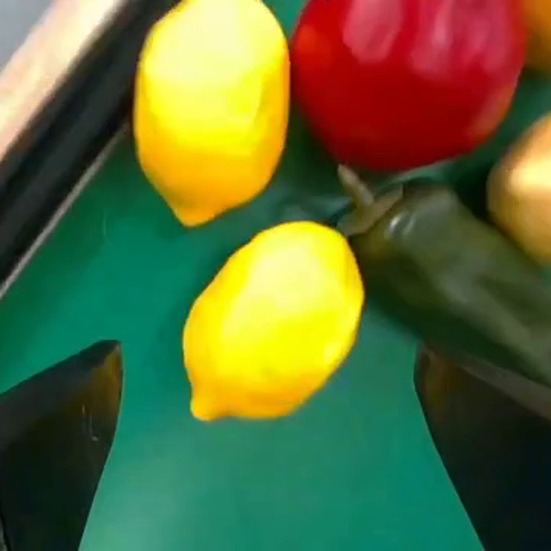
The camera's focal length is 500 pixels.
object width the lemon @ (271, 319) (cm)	5.2
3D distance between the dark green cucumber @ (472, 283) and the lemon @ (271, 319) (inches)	2.7
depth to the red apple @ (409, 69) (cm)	13.1
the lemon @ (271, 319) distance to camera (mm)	139
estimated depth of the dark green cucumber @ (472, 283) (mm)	156
